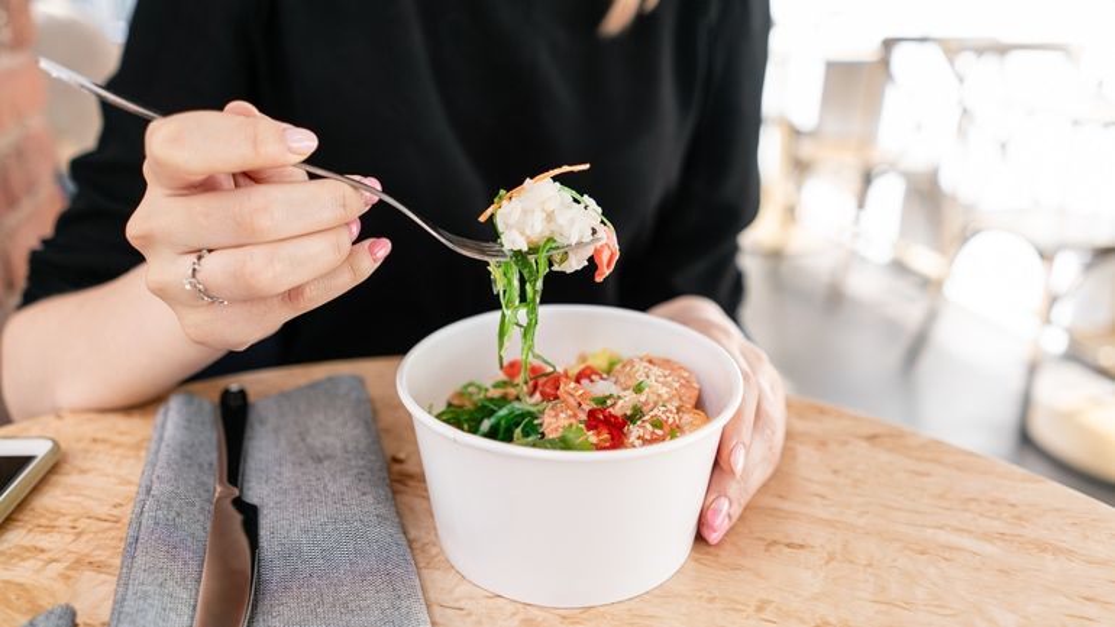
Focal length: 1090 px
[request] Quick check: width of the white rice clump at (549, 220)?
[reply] 1.6 inches
